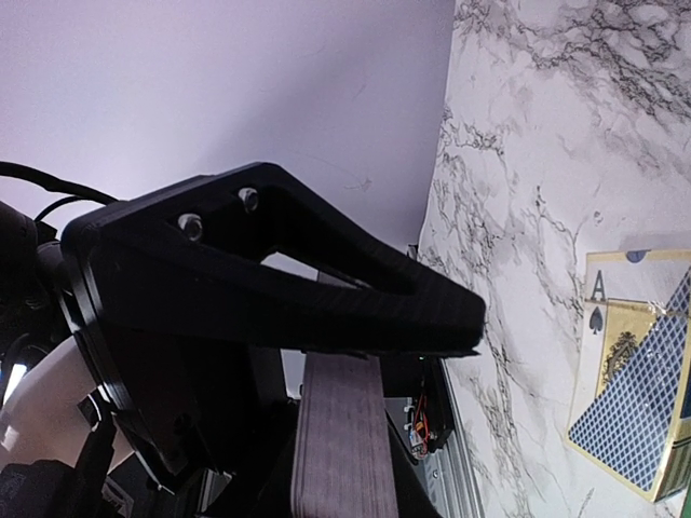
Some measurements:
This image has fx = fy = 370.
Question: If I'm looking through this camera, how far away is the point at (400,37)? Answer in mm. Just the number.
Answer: 409

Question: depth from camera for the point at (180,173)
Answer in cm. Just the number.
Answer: 51.8

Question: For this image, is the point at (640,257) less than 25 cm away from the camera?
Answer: yes

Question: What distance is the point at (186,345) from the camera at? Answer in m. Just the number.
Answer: 0.092

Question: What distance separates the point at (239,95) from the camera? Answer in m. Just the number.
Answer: 0.455

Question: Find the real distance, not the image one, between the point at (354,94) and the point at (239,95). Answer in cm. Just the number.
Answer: 15.4

